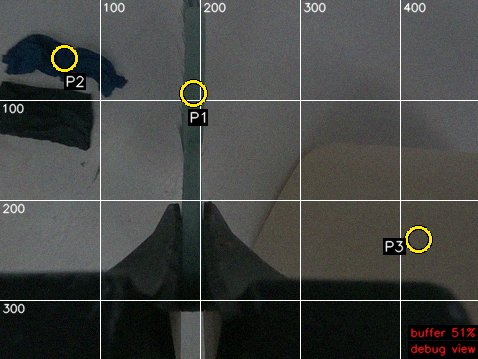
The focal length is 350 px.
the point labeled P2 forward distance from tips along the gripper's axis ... 19.0 centimetres
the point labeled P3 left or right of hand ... right
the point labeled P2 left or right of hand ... left
